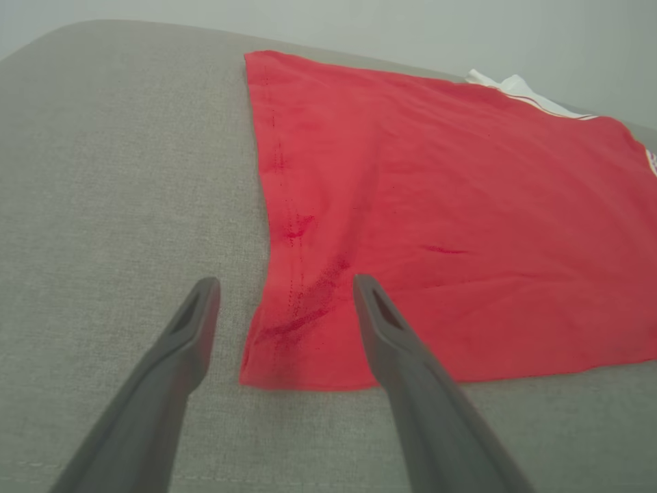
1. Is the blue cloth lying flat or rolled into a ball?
It's lying fairly flat, but it's red, not blue.
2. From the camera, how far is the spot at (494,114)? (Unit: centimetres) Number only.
36.0
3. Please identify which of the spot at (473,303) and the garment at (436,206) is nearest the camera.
spot at (473,303)
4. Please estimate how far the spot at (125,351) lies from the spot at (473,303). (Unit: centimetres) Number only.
18.9
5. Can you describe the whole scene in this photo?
A red piece of fabric, probably a garment, is spread out with some wrinkles on a grey surface, with bits of white showing at its far edge. Two dark gripper fingers reach in from the bottom of the view, and a plain pale background is visible at the top.
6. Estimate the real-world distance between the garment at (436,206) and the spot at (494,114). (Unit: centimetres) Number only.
18.3
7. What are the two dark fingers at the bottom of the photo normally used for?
They are used to grasp and hold objects by closing around them.
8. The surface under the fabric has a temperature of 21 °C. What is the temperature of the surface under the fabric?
21 °C
